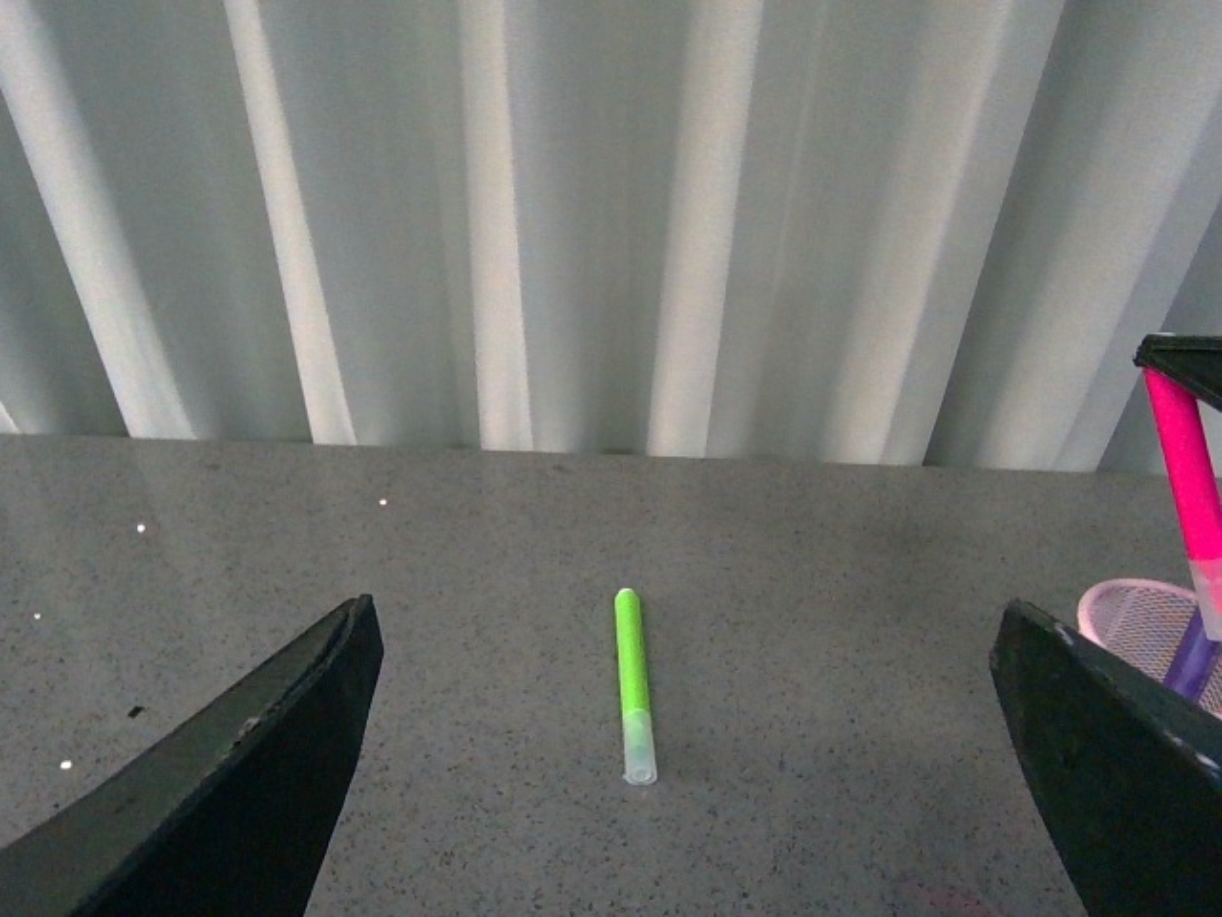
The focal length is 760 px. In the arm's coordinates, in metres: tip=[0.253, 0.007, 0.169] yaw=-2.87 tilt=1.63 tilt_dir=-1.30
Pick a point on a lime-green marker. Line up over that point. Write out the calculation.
Lime-green marker: pixel (631, 640)
Going straight down, the gripper lands: below the picture
Gap right in the picture: about 0.012 m
Gap up in the picture: about 0.280 m
Picture right, in the arm's axes = (cos(yaw), sin(yaw)) = (cos(-2.87), sin(-2.87)) = (-0.963, -0.268)
Picture up, in the arm's axes = (-sin(yaw), cos(yaw)) = (0.268, -0.963)
Move = gap right * picture right + gap up * picture up = 0.012 * (-0.963, -0.268) + 0.280 * (0.268, -0.963) = (0.063, -0.273) m
New position = tip + move = (0.253, 0.007) + (0.063, -0.273) = (0.316, -0.266) m
Distance to move = sqrt(0.063^2 + (-0.273)^2) = 0.280 m
Already lined up (within 0.02 m)? 0.280 >= 0.02, so no
